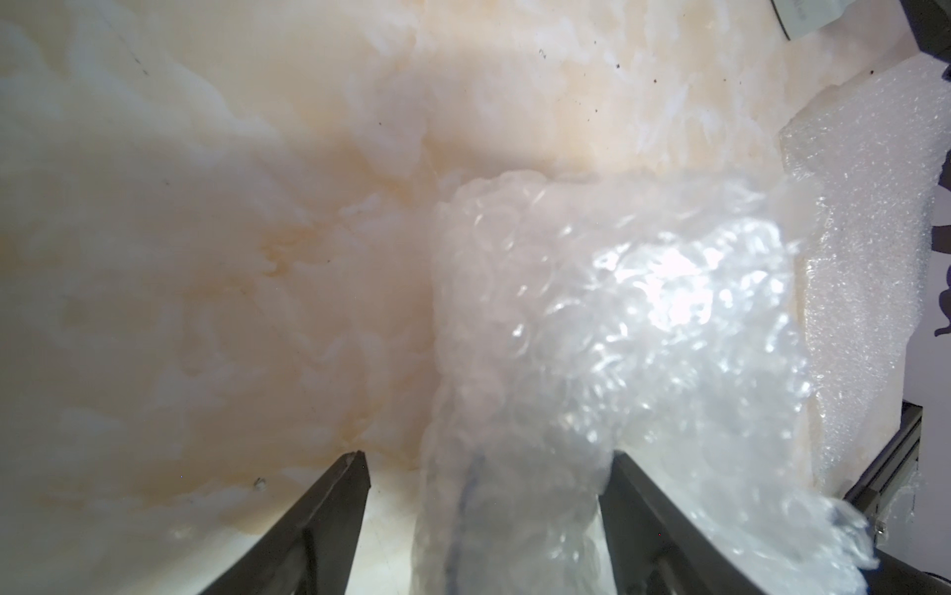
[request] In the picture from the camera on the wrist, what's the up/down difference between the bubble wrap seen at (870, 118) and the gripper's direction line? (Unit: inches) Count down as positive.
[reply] -3.2
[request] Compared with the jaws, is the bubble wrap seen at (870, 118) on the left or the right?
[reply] right
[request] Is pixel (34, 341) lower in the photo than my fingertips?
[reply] no
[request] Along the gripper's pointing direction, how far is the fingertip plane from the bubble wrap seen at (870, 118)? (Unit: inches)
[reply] 10.2
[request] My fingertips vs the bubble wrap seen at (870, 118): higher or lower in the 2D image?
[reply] lower
